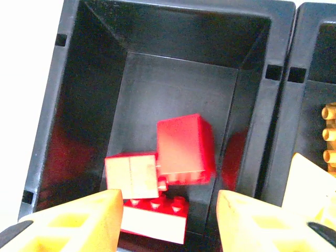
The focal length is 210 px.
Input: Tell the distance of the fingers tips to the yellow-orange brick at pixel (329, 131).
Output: roughly 13.0 cm
